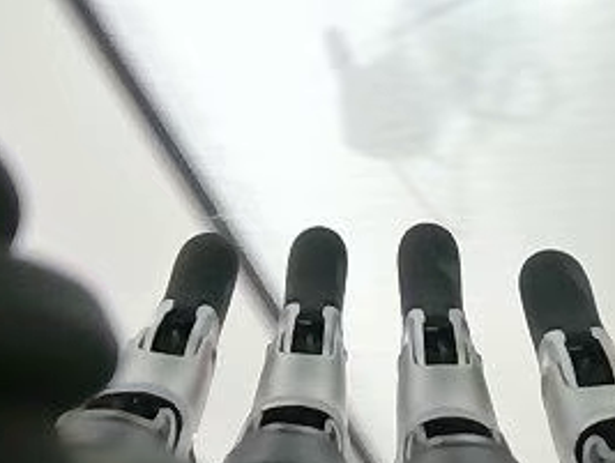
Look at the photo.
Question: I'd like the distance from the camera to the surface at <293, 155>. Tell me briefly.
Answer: 68.2 centimetres from the camera.

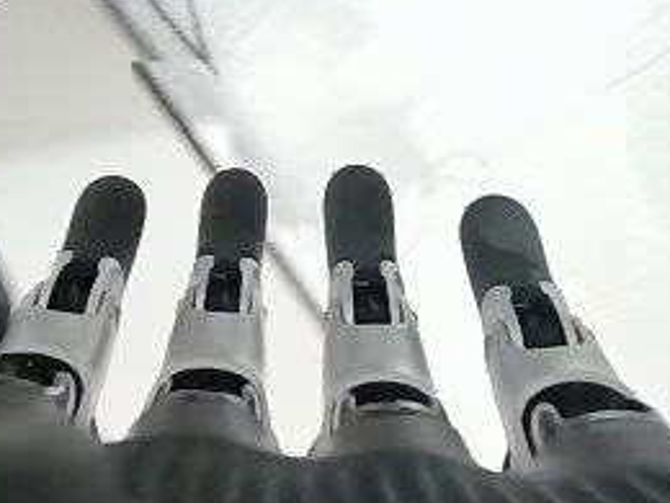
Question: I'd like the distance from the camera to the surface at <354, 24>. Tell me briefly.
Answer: 56.9 centimetres from the camera.

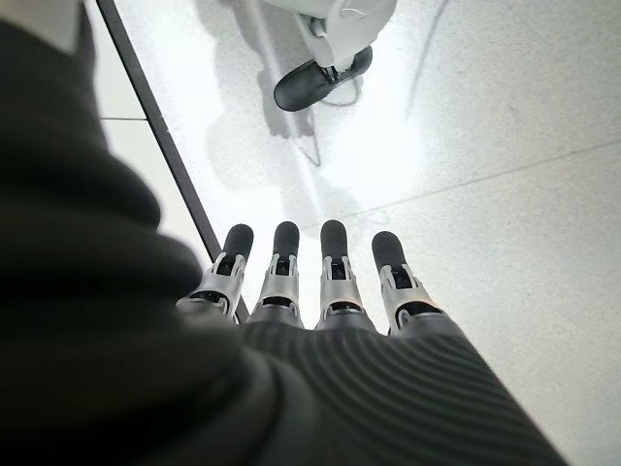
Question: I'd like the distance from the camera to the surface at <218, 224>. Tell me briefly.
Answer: 65.7 centimetres from the camera.

